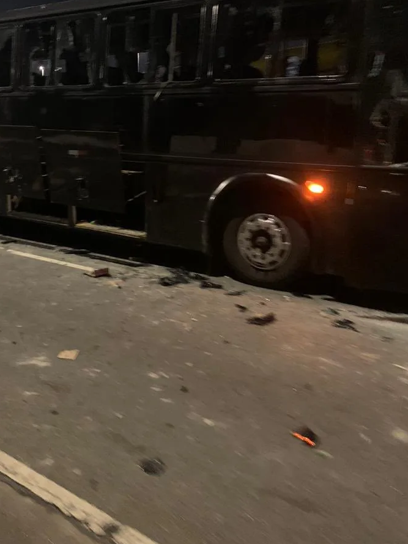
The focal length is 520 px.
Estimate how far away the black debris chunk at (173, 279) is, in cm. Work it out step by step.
Edge pixels: (158, 283), (188, 276)
Real size ≈ 36.7 cm
Apparent size = √((188 - 158)² + (283 - 276)²) = 31 px
Depth = focal length × real size / apparent size = 520 × 36.7 / 31 = 615.6 cm
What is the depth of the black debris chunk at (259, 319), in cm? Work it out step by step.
Edge pixels: (248, 323), (276, 317)
Real size ≈ 27.1 cm
Apparent size = √((276 - 248)² + (323 - 317)²) = 29 px
Depth = focal length × real size / apparent size = 520 × 27.1 / 29 = 485.9 cm
